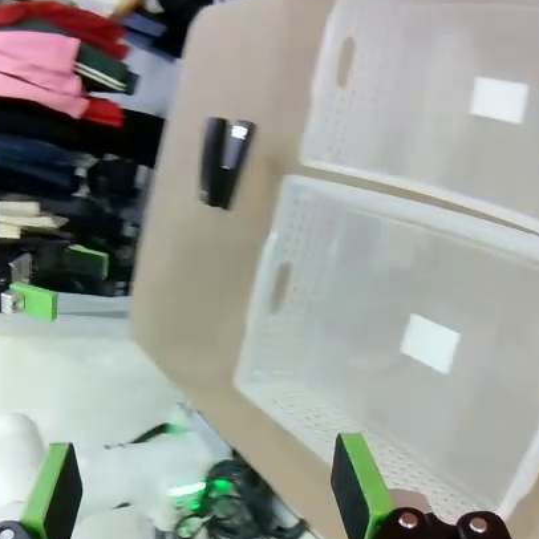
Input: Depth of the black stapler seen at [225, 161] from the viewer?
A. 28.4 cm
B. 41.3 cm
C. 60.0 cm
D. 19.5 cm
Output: C
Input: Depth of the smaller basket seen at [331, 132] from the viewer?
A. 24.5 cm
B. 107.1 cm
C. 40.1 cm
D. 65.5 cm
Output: C
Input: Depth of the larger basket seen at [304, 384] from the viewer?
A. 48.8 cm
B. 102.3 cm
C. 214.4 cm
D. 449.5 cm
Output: A
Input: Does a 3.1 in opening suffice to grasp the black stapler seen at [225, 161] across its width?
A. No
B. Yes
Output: B
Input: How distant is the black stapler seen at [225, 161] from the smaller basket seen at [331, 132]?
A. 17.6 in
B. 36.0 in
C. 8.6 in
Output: C
